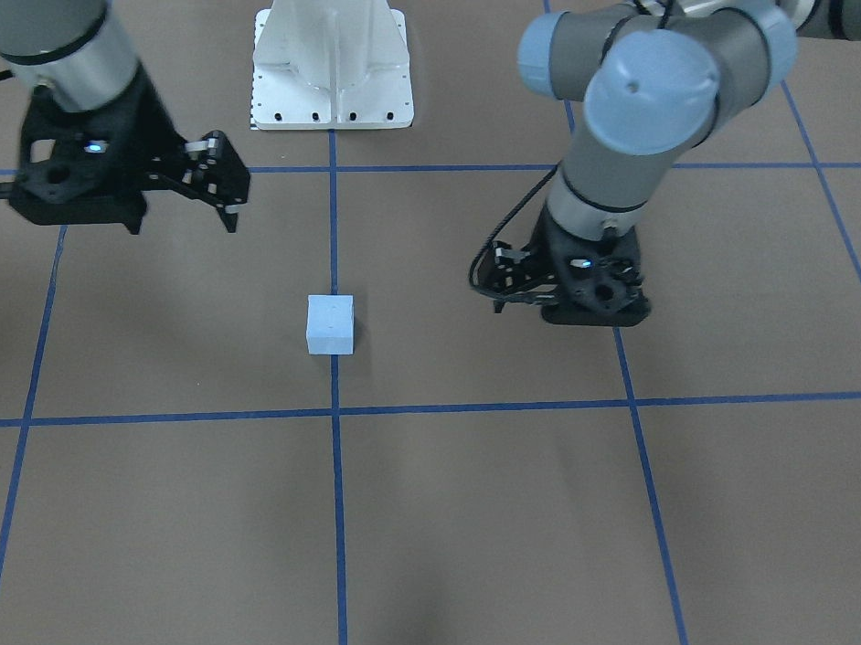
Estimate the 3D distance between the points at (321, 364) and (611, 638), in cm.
48.6
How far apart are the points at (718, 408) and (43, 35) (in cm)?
86.7
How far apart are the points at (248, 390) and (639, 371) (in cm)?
54.0
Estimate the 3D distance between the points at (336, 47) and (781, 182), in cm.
74.5
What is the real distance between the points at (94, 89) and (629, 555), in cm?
74.8
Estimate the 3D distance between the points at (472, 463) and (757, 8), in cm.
55.7
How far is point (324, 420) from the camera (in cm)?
82.5
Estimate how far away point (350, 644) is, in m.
0.722
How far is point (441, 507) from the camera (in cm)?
78.8
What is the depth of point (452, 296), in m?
0.915
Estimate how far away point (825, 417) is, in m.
0.863
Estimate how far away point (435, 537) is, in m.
0.775
